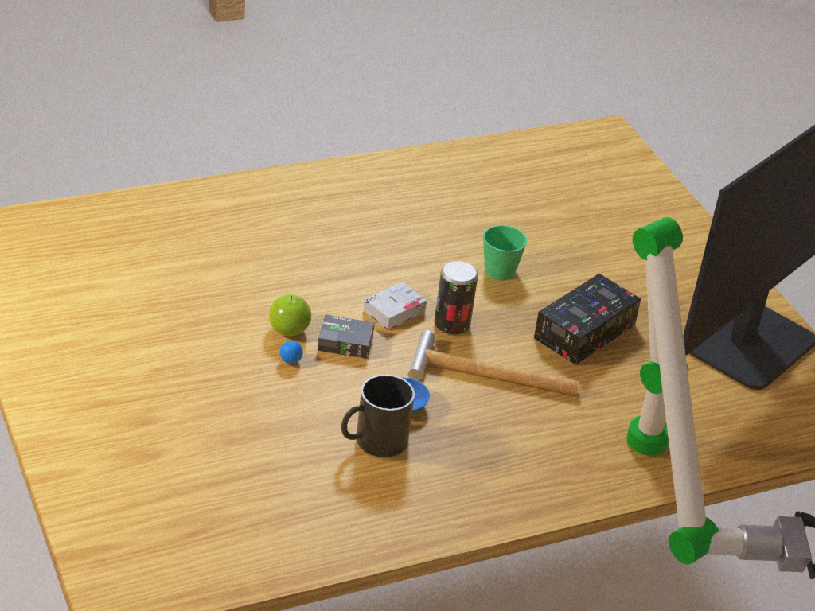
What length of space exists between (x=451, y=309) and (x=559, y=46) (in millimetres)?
2839

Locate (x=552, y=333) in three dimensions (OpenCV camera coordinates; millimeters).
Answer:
(258, 50, 3082)

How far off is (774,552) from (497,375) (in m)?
0.610

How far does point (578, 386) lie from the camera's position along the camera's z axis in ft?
9.822

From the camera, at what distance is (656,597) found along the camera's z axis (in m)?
3.847

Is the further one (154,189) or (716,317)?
(154,189)

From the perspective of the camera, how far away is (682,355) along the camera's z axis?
267.9 cm

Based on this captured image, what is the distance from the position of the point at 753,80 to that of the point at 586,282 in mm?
2735

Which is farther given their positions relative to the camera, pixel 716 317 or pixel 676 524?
pixel 676 524

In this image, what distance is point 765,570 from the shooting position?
155.24 inches

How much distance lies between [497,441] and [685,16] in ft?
11.230

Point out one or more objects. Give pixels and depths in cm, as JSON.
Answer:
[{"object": "mug", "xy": [382, 416], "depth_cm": 278.7}]

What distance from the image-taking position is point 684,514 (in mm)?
2622

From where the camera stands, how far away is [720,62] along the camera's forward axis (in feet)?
18.899

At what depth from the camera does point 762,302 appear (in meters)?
3.126

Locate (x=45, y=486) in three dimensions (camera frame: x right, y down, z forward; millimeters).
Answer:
(-565, 283, 2716)

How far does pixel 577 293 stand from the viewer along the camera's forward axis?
3135 mm
